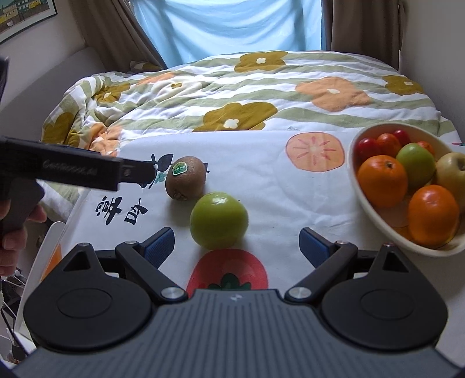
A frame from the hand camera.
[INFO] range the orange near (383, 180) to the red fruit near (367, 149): 5.5 cm.
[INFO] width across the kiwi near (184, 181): 4.7 cm.
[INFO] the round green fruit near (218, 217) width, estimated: 5.3 cm.
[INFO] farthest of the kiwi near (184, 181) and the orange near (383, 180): The kiwi.
